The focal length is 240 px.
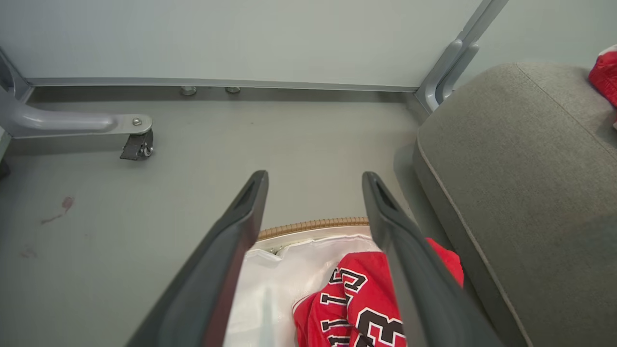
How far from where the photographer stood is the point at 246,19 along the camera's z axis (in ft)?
1.442

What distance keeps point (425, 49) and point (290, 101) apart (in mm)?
381

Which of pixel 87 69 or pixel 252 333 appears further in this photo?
pixel 87 69

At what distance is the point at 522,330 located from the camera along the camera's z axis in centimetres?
33.5

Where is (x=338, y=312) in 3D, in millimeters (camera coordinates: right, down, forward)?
(36, 188, 298)

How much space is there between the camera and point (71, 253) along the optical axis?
0.346m

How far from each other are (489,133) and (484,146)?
2.3 cm

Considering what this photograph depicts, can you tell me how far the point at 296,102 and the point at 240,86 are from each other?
0.549 ft

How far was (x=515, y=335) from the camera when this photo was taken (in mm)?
350

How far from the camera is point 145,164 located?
45.6 centimetres

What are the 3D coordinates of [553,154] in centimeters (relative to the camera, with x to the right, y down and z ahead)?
(32.3, -1.4, 30.2)

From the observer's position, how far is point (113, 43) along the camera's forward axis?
406 millimetres

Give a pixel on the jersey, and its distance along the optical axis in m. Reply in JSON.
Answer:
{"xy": [356, 309], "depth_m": 0.281}

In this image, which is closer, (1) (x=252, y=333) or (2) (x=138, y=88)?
(1) (x=252, y=333)

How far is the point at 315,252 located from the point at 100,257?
0.337m

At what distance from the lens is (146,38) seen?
418mm

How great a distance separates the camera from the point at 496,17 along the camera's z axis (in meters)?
0.586

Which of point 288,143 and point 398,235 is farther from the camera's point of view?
point 288,143
